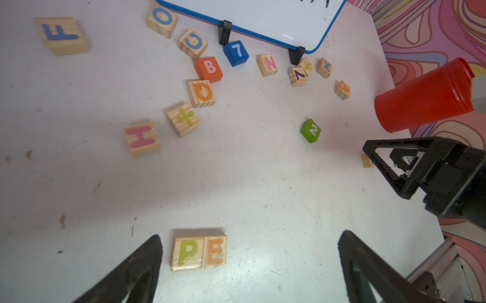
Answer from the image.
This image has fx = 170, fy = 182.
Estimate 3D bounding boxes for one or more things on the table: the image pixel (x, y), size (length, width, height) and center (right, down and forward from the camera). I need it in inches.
1. wooden letter block: [63, 36], [1.3, 1.2, 0.6], [-7.2, -4.3, 6.8] in
2. wooden letter block: [208, 69], [1.3, 1.2, 0.6], [-2.0, -4.1, 9.5] in
3. blue number block: [236, 53], [1.3, 1.2, 0.6], [-0.5, -5.7, 10.6] in

